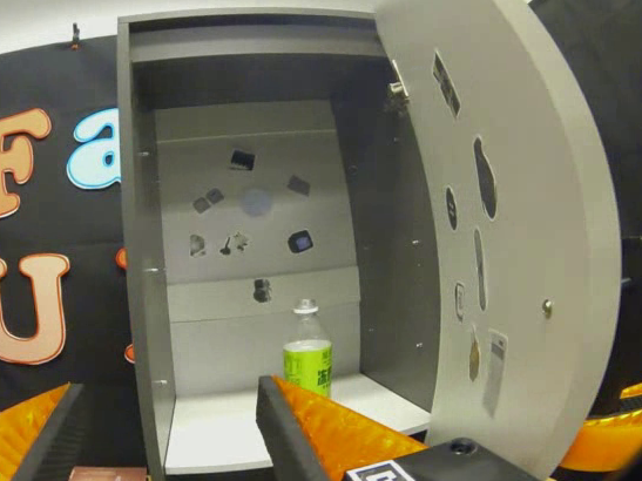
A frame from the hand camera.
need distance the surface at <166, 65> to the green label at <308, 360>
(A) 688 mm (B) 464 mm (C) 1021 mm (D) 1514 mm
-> (B)
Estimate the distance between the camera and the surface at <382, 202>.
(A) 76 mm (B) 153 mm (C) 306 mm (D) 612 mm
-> (D)
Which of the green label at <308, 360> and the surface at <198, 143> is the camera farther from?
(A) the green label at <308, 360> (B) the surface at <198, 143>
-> (B)
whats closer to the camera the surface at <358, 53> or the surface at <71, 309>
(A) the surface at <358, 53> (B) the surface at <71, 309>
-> (A)
